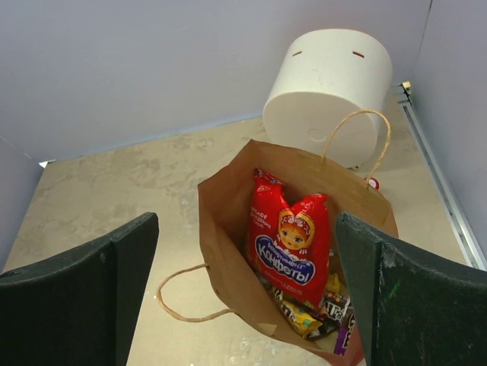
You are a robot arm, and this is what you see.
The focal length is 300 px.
[request] From the fingertips, how far forward (along the gripper axis) is the paper bag at (307, 173)?
[reply] roughly 21.5 cm
[request] Tell me the gap between the fingertips and the red candy bag at (290, 238).
[reply] roughly 30.6 cm
[request] Need the left-right offset of the paper bag at (307, 173) wrt the fingertips.
[reply] right: 8.9 cm
